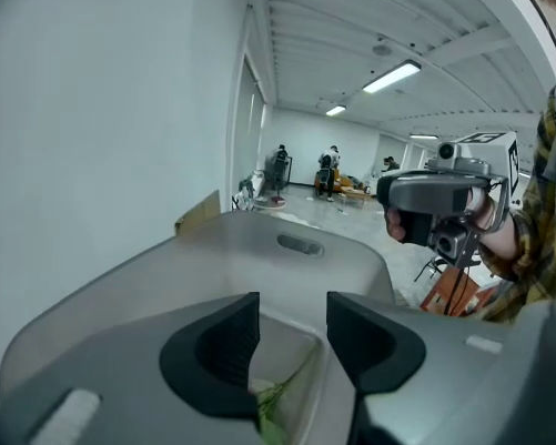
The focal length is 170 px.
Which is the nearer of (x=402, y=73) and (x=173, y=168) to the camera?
(x=173, y=168)

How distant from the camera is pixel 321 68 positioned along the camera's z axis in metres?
2.084

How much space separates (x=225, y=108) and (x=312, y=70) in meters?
2.280

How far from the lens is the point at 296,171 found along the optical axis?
16.897 ft

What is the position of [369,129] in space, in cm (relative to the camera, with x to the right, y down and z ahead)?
(287.1, -298.6, 445.0)

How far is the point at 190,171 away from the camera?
0.820m

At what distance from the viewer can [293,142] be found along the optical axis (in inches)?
186.40

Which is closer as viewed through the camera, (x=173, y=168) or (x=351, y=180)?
(x=173, y=168)

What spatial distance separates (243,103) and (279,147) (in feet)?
8.725

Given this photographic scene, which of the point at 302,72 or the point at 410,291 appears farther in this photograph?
the point at 302,72

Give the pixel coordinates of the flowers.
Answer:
[271,421]

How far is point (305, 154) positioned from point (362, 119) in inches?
82.60

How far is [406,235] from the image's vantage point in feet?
0.489

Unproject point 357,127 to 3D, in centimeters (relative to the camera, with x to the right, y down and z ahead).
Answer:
(246.7, -299.9, 444.0)

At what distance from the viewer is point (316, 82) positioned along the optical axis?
8.822 feet

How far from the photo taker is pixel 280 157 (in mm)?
4642

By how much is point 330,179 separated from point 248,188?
9.529 feet

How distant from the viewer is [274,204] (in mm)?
2998
